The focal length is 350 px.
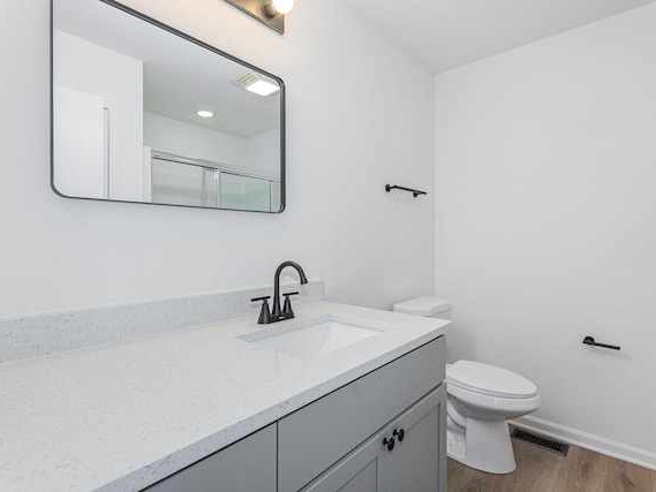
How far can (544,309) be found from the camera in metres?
2.08

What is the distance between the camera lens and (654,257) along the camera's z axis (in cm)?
175

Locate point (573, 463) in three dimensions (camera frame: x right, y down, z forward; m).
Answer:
(1.29, 1.14, 1.78)

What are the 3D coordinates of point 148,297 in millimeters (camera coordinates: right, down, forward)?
(-548, 158, 1072)

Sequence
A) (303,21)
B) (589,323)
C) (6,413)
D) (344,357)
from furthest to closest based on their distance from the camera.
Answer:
(589,323)
(303,21)
(344,357)
(6,413)

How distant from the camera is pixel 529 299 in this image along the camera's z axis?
2.14m

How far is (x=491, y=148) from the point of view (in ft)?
7.48

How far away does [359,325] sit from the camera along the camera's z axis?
128 cm

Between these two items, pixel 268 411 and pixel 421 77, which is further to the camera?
pixel 421 77

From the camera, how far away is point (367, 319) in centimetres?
126

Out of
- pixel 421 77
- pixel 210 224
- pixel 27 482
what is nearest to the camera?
pixel 27 482

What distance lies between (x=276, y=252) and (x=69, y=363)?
761mm

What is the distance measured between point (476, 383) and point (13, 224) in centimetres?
186

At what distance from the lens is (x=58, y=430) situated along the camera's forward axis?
1.77 feet

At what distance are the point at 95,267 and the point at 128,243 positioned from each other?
0.35ft

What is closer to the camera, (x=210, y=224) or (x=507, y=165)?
(x=210, y=224)

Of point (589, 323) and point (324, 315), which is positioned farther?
point (589, 323)

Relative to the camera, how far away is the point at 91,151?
965 mm

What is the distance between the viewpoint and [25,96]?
875 millimetres

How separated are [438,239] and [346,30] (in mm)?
1478

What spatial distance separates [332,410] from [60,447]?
1.57ft

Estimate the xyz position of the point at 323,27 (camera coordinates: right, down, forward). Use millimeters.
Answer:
(-21, -1045, 1651)

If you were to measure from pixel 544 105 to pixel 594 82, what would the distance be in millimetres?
252
